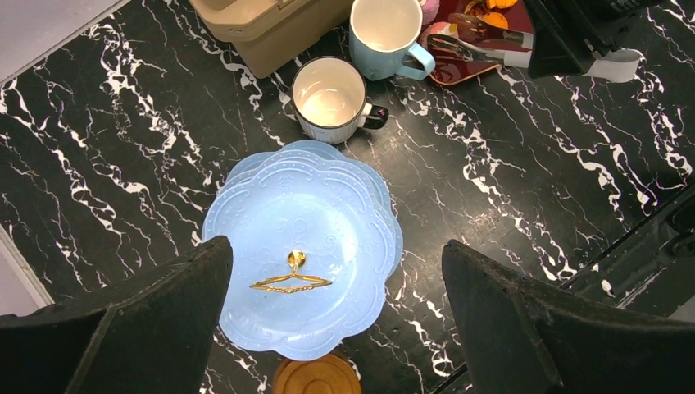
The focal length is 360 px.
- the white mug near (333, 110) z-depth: 0.412 m
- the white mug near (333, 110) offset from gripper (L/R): 0.006 m left
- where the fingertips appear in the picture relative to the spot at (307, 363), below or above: above
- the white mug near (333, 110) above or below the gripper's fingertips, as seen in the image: above
